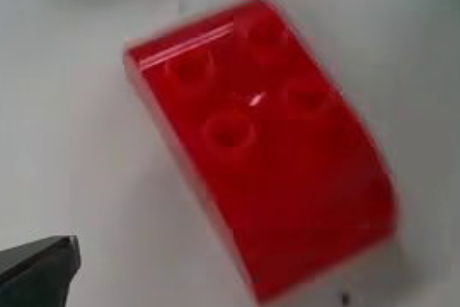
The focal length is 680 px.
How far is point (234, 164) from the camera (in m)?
0.126
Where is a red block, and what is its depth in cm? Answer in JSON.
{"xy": [281, 162], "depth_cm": 12.7}
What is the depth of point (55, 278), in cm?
9.1
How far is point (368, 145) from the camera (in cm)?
13.0
